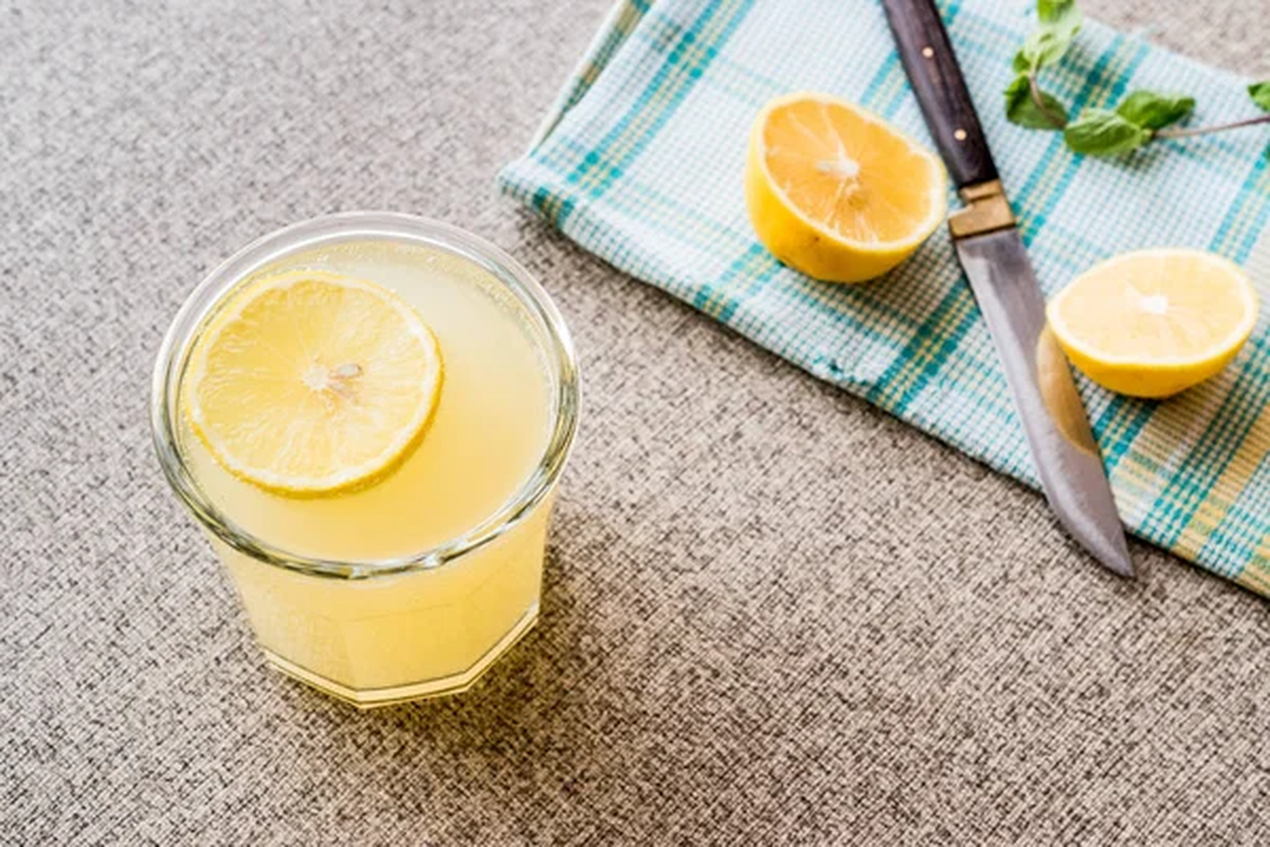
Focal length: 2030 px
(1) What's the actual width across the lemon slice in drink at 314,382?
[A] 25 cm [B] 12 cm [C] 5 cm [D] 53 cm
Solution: C
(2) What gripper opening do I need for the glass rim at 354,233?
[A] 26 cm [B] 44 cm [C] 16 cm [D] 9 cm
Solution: D
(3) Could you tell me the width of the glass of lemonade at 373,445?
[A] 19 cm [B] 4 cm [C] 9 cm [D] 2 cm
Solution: C
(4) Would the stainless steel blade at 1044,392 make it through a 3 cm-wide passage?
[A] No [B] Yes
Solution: B
